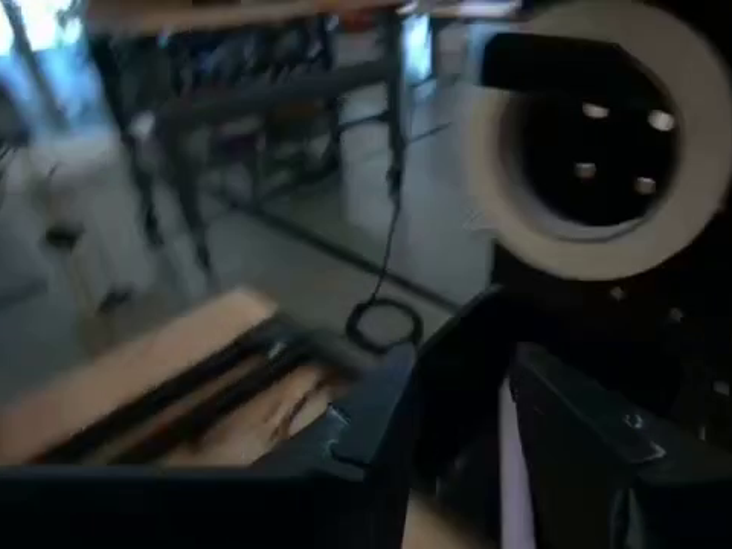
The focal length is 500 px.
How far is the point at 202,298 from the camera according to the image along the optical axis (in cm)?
211.0

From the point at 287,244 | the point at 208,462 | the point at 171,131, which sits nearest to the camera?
the point at 208,462

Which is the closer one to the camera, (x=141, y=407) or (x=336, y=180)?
(x=141, y=407)

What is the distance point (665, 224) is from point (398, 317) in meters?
1.65

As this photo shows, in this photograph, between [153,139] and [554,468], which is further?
[153,139]

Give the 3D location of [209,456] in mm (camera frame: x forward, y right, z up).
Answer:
(469, -142, -167)

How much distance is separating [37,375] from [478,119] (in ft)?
6.92

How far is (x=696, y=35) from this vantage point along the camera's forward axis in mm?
155

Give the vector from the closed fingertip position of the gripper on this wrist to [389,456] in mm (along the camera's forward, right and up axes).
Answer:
(-34, -18, -8)

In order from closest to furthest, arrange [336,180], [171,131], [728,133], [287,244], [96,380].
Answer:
1. [728,133]
2. [96,380]
3. [171,131]
4. [287,244]
5. [336,180]

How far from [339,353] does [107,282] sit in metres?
1.88

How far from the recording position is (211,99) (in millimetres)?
2157

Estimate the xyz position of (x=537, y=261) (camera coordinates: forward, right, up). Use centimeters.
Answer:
(22.8, 8.1, 0.6)

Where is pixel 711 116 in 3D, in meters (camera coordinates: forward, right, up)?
(0.161, 0.120, 0.055)

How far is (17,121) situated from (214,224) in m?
1.96

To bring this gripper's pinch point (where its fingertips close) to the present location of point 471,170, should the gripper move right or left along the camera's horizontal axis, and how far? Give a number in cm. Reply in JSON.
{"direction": "right", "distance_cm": 3.0}

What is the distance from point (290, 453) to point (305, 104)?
2.61 m

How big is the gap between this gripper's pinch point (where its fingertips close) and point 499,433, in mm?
132

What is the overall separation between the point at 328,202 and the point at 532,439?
272.2 centimetres

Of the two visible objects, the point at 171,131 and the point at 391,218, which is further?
the point at 391,218

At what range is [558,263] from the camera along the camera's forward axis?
0.727ft

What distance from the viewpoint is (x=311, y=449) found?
2.48 inches

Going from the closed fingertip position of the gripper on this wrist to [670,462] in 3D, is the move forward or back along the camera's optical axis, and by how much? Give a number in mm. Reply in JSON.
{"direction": "back", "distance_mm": 52}

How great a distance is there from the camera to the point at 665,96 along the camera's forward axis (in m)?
0.17

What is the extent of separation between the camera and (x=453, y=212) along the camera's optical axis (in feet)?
8.29

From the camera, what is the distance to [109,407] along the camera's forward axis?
0.53m

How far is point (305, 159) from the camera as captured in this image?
305.3 cm
